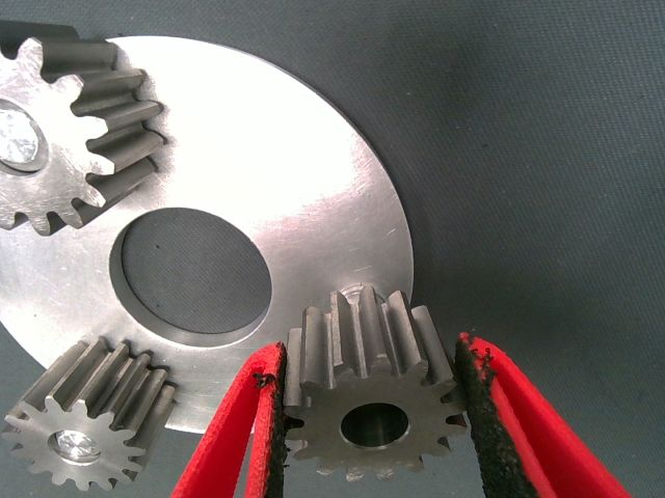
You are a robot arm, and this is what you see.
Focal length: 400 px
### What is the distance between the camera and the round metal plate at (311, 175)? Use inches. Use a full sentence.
The round metal plate at (311, 175) lies at roughly 4.3 in from the camera.

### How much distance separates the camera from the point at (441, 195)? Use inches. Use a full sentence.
Measured from the camera, the point at (441, 195) is 4.7 in away.

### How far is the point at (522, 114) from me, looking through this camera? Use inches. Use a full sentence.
The z-distance from the camera to the point at (522, 114) is 4.3 in.

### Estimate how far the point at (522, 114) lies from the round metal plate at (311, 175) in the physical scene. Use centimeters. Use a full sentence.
The direct distance between the round metal plate at (311, 175) and the point at (522, 114) works out to 6.0 cm.

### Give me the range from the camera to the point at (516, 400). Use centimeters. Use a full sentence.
From the lens, the point at (516, 400) is about 7.3 cm away.

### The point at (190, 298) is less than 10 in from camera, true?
yes

